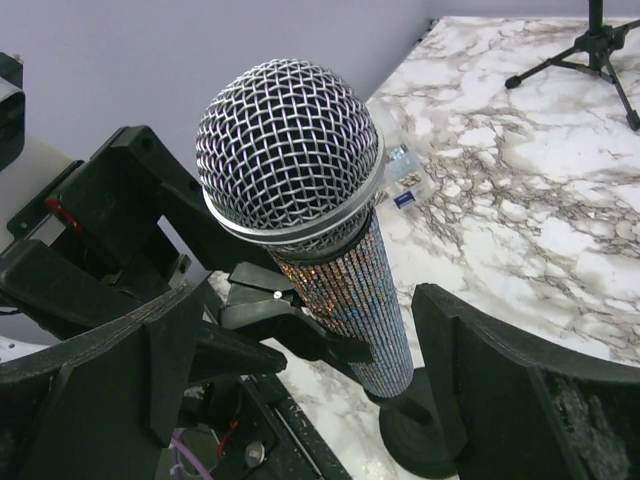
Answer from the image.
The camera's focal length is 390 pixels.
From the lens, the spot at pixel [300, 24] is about 68.3 cm away.
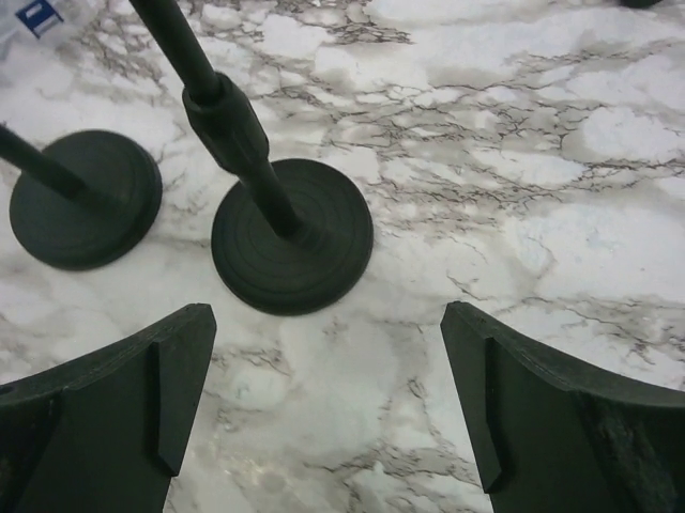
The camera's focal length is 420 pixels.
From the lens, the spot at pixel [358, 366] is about 26.2 cm away.
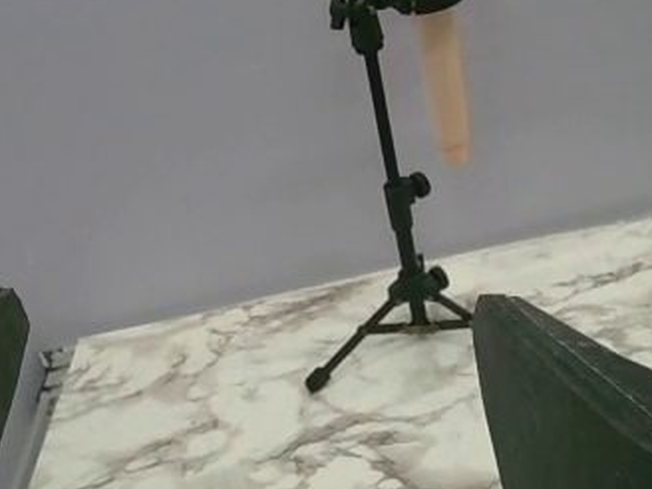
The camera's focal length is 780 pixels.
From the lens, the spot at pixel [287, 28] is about 67.4 cm away.
